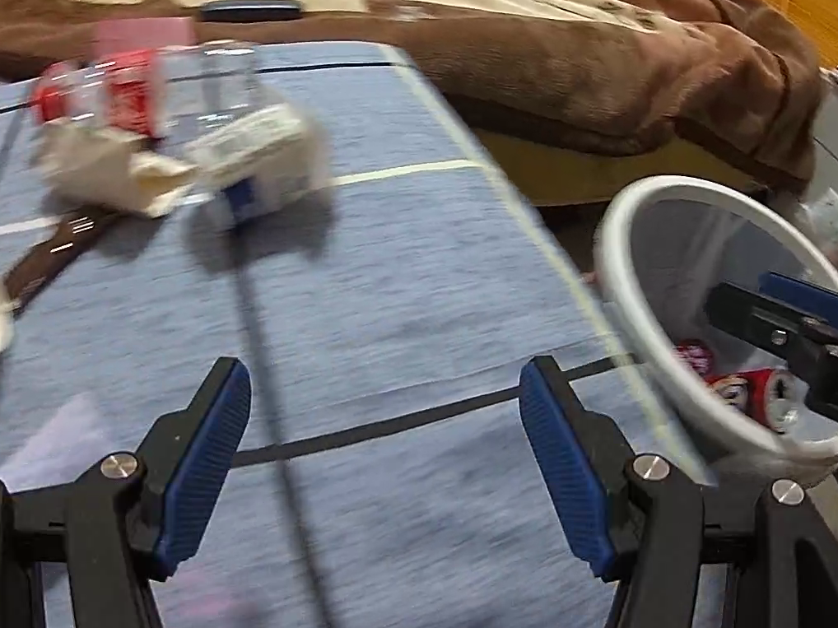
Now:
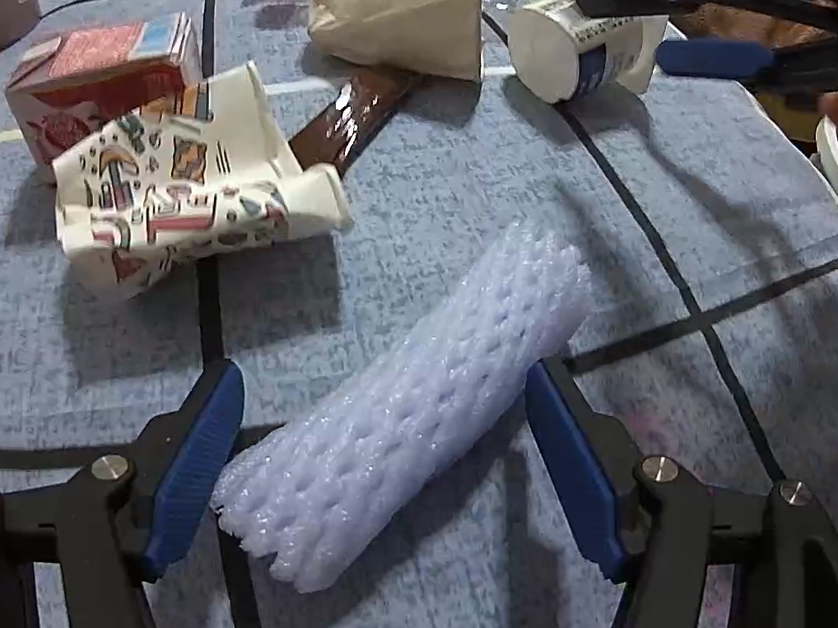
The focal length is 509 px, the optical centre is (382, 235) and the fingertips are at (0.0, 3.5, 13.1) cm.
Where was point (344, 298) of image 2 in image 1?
out of view
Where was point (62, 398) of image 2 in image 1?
out of view
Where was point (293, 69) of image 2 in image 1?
[35, 208]
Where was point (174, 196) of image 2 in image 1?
out of view
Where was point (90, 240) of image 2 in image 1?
out of view
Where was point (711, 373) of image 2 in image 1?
[267, 504]
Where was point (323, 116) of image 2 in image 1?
[33, 254]
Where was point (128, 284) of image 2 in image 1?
out of view
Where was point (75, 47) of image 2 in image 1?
out of view
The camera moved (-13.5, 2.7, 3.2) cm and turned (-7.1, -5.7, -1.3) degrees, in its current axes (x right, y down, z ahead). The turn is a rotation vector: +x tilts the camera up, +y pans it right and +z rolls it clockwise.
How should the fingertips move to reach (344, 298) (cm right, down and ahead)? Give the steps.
Same point in image 1: out of view, so can't triangulate
Depth by eye ≈ 15.2 cm
Right of the camera = (x - centre x) · depth / focal length = (344 - 382) · 15.2 / 509 = -1.1 cm
Down from the camera = (y - centre y) · depth / focal length = (298 - 235) · 15.2 / 509 = 1.9 cm
From the fingertips = (right, down, depth) - fingertips = (-1.1, 1.9, 15.2) - (0.0, 3.5, 13.1) = (-1.1, -1.6, 2.1) cm
Would closing now pinch that exact spot? no
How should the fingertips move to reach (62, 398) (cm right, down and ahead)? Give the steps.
Same point in image 1: out of view, so can't triangulate
Depth by eye ≈ 12.1 cm
Right of the camera ≈ -9.3 cm
Down from the camera ≈ 4.7 cm
From the fingertips = (right, down, depth) - fingertips = (-9.3, 4.7, 12.1) - (0.0, 3.5, 13.1) = (-9.3, 1.2, -1.0) cm
Would closing now pinch that exact spot? no
